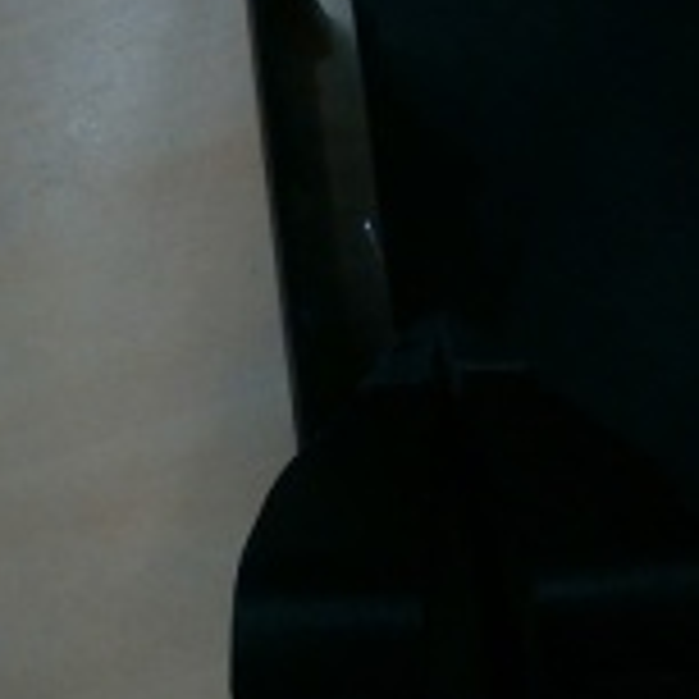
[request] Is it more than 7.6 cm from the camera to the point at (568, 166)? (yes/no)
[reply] yes
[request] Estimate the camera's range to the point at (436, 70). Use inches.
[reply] 7.9 in
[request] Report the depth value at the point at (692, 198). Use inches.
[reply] 7.1 in
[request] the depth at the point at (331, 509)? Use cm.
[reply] 8.4 cm
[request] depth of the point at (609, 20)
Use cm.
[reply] 18.6 cm
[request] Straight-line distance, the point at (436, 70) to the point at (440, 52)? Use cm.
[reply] 0.4 cm
